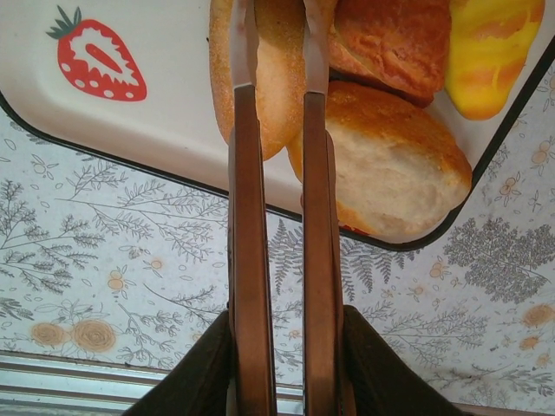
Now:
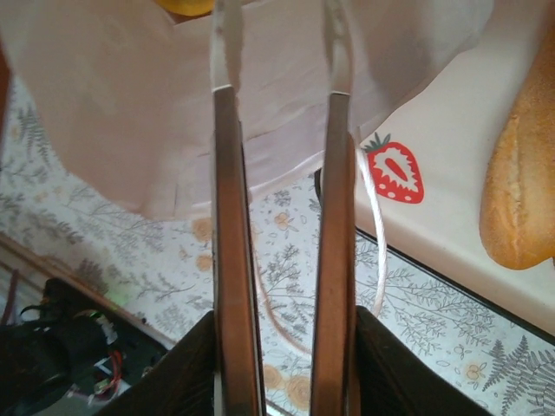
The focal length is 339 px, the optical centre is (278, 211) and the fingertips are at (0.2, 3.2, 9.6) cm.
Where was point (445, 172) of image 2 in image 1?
[163, 55]
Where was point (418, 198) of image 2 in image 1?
[141, 94]
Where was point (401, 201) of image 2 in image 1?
[123, 100]
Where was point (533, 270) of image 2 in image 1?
[276, 156]
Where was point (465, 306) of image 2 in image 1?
[224, 204]
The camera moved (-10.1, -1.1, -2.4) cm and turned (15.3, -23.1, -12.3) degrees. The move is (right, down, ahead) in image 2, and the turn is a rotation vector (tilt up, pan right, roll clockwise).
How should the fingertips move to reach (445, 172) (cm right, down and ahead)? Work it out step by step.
Same point in image 1: (163, 55)
Lens distortion: small
With the camera's turn undone = (163, 55) rotated by (-15.3, 23.1, 12.3) degrees = (329, 154)
Disparity in x = 329 - 445 = -116 px
Pixels from centre = 329 - 278 = 51 px
Depth = (focal length × move right - pixels from centre × move ahead) / disparity = (339 × (-10.1) - 51 × (-2.4)) / (-116) = (-3423.9 - (-122.4)) / (-116) = -3301.5 / (-116) = 28.5 cm
Right of the camera = (x - centre x) × depth / focal length = (445 - 278) × 28.5 / 339 = 14.0 cm
Down from the camera = (y - centre y) × depth / focal length = (172 - 211) × 28.5 / 339 = -3.3 cm
From the fingertips = (right, down, depth) - fingertips = (14.0, -3.3, 28.5) - (0.2, 3.2, 9.6) = (13.8, -6.5, 18.9) cm
If I closed now, would that point be between the fingertips? no
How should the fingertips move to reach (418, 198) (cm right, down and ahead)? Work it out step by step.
Same point in image 1: (141, 94)
Lens distortion: small
With the camera's turn undone = (141, 94) rotated by (-15.3, 23.1, 12.3) degrees = (303, 184)
Disparity in x = 303 - 418 = -115 px
Pixels from centre = 303 - 278 = 25 px
Depth = (focal length × move right - pixels from centre × move ahead) / disparity = (339 × (-10.1) - 25 × (-2.4)) / (-115) = (-3423.9 - (-60)) / (-115) = -3363.9 / (-115) = 29.3 cm
Right of the camera = (x - centre x) × depth / focal length = (418 - 278) × 29.3 / 339 = 12.1 cm
Down from the camera = (y - centre y) × depth / focal length = (198 - 211) × 29.3 / 339 = -1.1 cm
From the fingertips = (right, down, depth) - fingertips = (12.1, -1.1, 29.3) - (0.2, 3.2, 9.6) = (11.9, -4.3, 19.7) cm
If I closed now, would that point be between the fingertips? no
